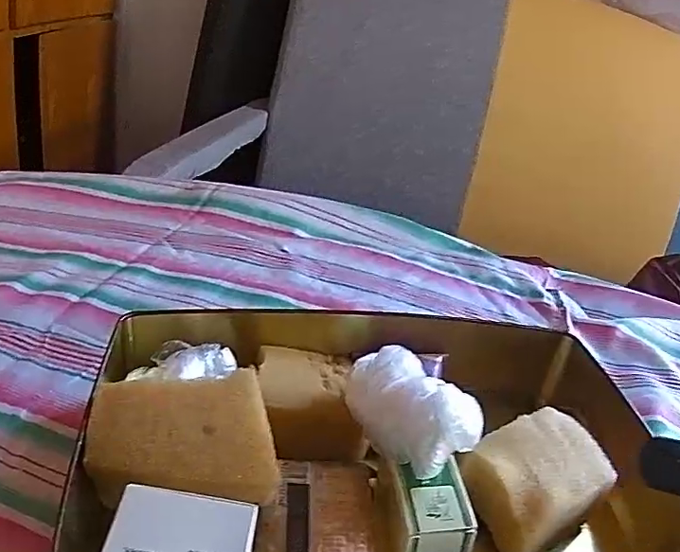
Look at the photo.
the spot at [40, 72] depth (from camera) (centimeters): 103.8
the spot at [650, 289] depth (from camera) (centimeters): 71.4
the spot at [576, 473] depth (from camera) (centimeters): 24.6
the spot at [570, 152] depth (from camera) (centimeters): 95.5
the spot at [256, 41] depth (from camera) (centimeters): 109.0
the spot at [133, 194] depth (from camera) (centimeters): 56.7
